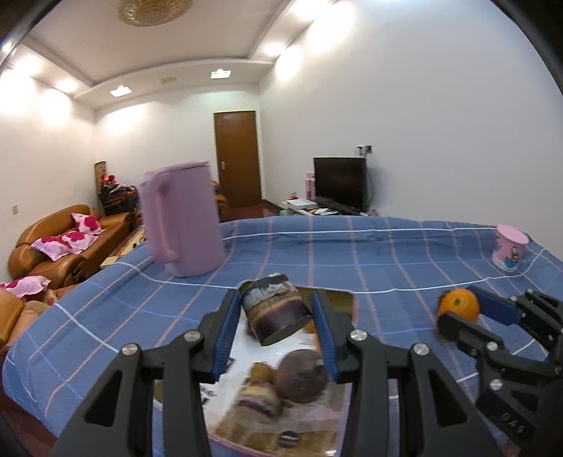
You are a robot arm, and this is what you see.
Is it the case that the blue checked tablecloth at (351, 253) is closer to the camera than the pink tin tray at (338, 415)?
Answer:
no
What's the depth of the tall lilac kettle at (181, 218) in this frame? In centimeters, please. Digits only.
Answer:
36.1
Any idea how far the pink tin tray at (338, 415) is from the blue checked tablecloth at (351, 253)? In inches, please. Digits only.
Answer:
13.0
